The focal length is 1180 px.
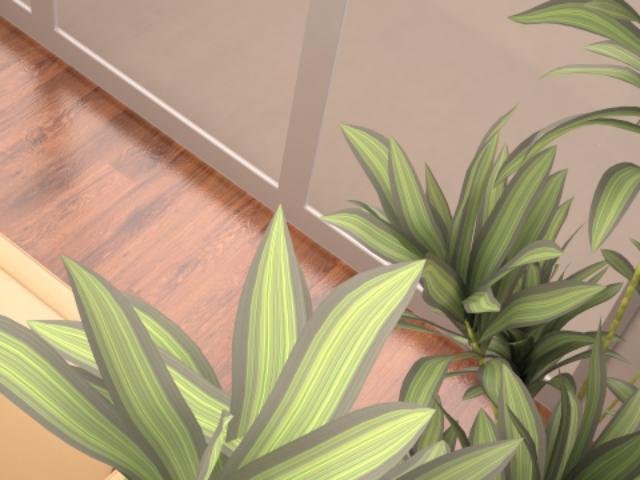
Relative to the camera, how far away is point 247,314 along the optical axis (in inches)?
41.8

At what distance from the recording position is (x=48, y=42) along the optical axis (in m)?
3.85

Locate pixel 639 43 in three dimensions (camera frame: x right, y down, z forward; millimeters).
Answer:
(482, -296, 1779)

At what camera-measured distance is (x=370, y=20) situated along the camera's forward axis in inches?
113

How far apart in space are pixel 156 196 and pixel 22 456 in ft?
4.47

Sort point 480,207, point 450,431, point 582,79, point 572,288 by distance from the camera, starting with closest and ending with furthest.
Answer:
point 572,288 < point 480,207 < point 450,431 < point 582,79

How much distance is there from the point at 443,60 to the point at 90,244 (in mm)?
1237

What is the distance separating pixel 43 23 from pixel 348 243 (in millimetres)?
1240

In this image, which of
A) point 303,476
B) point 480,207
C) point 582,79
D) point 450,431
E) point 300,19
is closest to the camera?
point 303,476

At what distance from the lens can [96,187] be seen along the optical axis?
357cm

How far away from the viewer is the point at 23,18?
386 centimetres

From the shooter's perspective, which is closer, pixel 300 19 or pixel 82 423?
pixel 82 423

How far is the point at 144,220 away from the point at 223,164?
0.30 m

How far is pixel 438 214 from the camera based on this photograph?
189 cm

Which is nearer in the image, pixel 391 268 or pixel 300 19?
pixel 391 268

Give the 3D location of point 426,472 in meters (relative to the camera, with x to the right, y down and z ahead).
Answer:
(0.10, 0.21, 1.06)

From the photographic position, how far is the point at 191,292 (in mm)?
3385

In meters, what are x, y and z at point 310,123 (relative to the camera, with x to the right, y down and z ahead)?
(-0.03, -0.32, 3.23)

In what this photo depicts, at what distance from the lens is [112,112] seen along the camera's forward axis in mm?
3771

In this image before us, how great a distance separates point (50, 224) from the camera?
346cm

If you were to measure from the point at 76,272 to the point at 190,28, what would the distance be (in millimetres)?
2496

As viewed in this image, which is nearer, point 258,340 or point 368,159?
point 258,340

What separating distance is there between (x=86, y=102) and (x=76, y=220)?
483mm
